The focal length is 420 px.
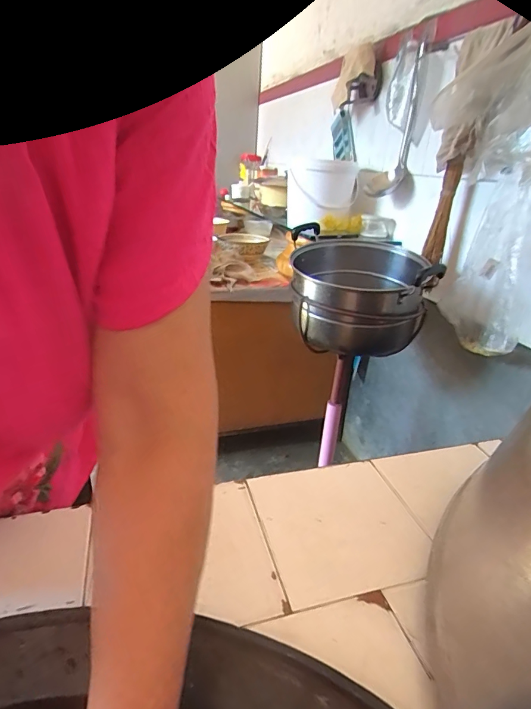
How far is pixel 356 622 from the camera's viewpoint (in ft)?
1.03

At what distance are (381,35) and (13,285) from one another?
5.133 ft

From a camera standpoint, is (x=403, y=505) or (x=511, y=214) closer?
(x=403, y=505)

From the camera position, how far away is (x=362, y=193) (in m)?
1.32

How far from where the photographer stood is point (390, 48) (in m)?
1.26

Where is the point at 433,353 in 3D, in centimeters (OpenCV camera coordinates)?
(47.5, -0.4, 118.3)

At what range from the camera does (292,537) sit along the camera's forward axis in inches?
15.04

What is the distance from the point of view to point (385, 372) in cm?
137.7

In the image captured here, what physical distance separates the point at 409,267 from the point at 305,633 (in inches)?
33.28

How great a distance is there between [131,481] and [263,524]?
192 millimetres

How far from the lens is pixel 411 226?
1.20 m

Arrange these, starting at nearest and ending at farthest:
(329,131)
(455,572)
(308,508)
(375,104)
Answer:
(455,572)
(308,508)
(375,104)
(329,131)

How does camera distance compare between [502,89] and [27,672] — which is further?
[502,89]

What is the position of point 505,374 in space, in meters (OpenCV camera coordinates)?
(0.535, 0.044, 0.930)

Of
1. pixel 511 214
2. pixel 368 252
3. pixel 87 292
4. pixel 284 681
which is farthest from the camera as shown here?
pixel 368 252

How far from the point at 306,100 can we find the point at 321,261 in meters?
1.11

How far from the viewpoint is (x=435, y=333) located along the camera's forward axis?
1.17 m

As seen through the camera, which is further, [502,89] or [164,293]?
[502,89]

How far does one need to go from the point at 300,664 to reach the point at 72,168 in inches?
12.60

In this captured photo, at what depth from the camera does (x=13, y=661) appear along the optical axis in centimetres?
27.8

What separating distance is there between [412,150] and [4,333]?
124.7 cm

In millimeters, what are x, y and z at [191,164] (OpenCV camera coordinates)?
(-39, -101, 221)

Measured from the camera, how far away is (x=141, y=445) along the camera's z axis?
24.3 centimetres
